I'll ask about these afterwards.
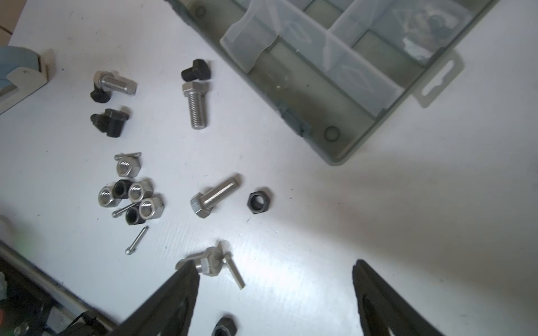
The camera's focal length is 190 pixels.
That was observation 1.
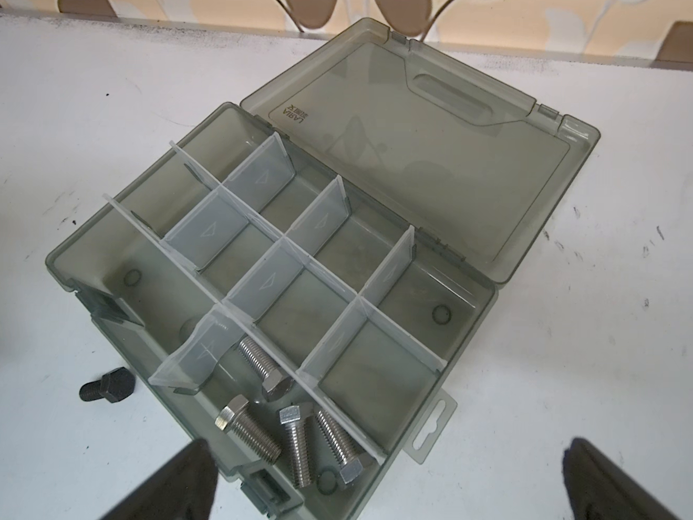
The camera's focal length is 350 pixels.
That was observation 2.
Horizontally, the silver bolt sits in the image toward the left.
